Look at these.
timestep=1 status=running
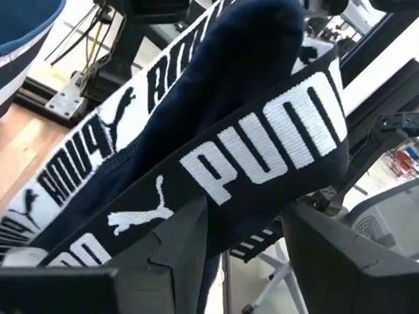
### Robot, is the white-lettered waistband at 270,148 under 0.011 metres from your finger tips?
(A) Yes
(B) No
B

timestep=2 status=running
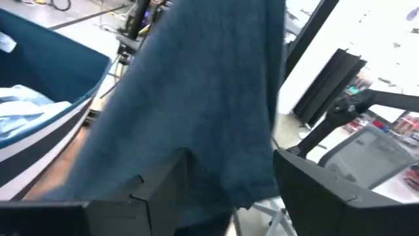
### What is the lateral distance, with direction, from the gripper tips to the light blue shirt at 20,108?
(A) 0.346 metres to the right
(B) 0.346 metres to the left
B

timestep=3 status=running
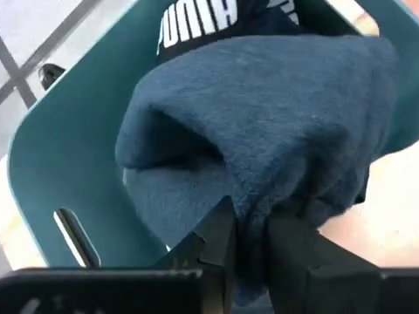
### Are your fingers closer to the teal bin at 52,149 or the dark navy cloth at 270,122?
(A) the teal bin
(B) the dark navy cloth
B

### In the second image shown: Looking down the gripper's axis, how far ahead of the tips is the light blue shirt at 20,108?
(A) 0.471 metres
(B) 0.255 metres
B

